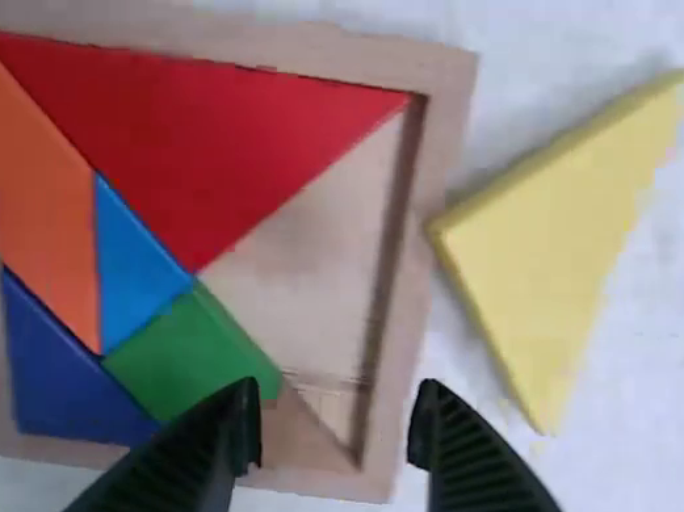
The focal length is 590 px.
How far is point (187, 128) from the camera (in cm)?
14.5
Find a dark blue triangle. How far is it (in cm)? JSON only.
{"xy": [55, 381], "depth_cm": 16.8}
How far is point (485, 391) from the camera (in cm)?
17.2
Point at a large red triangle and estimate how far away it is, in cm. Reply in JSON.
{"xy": [194, 131], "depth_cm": 14.5}
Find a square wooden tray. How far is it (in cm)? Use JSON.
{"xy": [436, 172], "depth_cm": 14.7}
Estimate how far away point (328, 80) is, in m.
0.139
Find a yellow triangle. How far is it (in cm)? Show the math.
Position in the image: (567, 251)
Edge pixels: (464, 190), (619, 254)
Apparent size = sqrt((619 - 464)^2 + (254 - 190)^2) = 168 px
True size ≈ 4.2 cm
Depth = focal length * true size / apparent size = 590 * 4.2 / 168 = 14.8 cm
